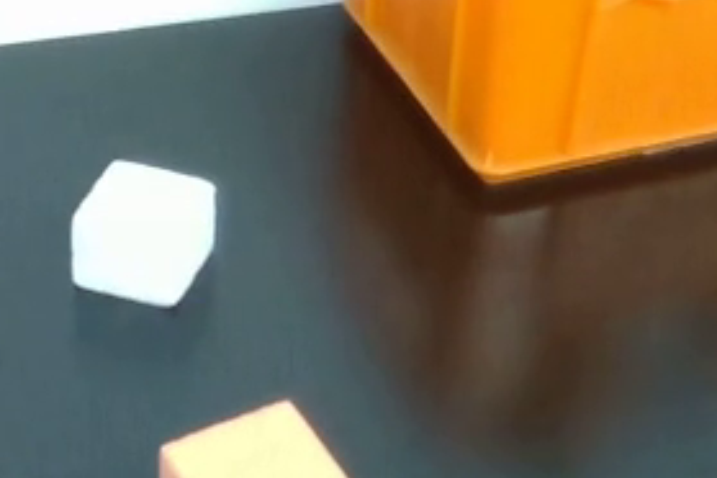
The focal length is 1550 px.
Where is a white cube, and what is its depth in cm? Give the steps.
Position in the image: (145, 227)
Endpoints: (73, 217), (213, 250)
Apparent size = sqrt((213 - 73)**2 + (250 - 217)**2) = 144 px
Real size ~ 4.6 cm
Distance = focal length * real size / apparent size = 1550 * 4.6 / 144 = 49.5 cm
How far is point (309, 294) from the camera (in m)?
0.51
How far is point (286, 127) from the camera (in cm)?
58.9
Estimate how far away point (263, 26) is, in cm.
65.1
